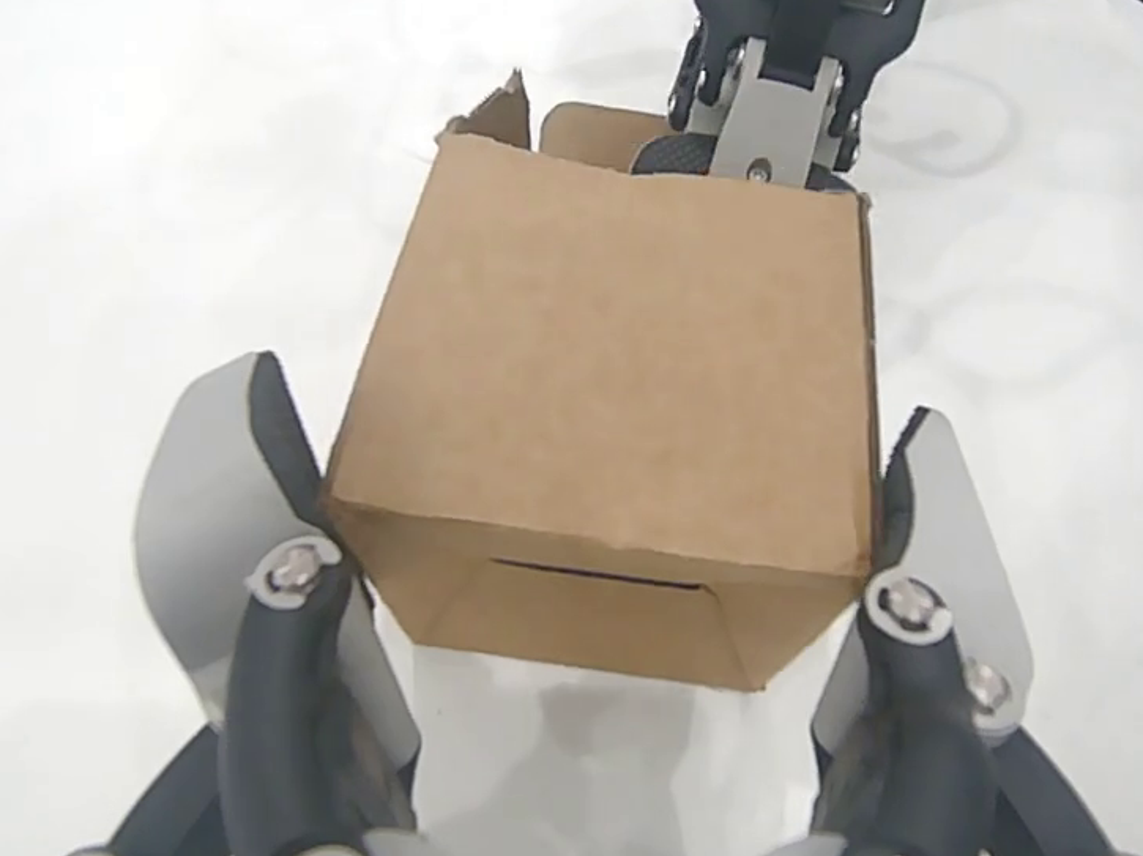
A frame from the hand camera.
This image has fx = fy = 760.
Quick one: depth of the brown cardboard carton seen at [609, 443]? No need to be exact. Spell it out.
One hundred ten millimetres
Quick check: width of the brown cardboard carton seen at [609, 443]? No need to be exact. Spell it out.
Seventy-eight millimetres
